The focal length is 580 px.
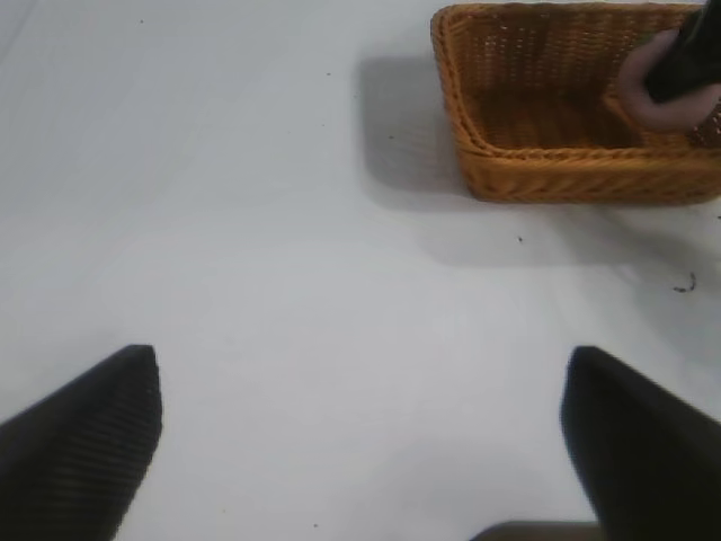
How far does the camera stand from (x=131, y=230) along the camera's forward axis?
0.401 m

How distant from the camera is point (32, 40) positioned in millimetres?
515

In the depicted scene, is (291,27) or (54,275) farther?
(291,27)

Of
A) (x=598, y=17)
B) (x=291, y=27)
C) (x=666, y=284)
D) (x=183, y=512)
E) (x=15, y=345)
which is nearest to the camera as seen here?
(x=183, y=512)

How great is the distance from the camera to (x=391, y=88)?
0.510 meters

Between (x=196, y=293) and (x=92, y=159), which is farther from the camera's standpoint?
(x=92, y=159)

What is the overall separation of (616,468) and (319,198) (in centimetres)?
34.4

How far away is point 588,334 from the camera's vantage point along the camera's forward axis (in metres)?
0.378

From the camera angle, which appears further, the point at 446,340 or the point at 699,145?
the point at 699,145

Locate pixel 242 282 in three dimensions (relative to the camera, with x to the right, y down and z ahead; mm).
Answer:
(-82, 18, 382)

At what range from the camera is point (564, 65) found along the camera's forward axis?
1.627ft

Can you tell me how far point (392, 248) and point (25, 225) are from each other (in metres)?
0.250

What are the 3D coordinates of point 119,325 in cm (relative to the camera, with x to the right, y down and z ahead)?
(-15.1, 4.3, 35.8)

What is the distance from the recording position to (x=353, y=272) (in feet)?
1.287

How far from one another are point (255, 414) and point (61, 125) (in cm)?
28.6

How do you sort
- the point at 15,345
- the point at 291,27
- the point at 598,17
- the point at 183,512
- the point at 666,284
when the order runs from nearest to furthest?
1. the point at 183,512
2. the point at 15,345
3. the point at 666,284
4. the point at 598,17
5. the point at 291,27

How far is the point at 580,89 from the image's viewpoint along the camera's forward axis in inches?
20.19

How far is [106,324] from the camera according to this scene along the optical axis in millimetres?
358

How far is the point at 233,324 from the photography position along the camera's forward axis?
0.363 m

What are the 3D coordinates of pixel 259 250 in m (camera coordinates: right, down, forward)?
(-0.074, -0.003, 0.397)

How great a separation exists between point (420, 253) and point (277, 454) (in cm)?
16.5

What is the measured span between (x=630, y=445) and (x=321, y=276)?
0.983 ft

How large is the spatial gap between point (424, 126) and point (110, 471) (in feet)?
1.366
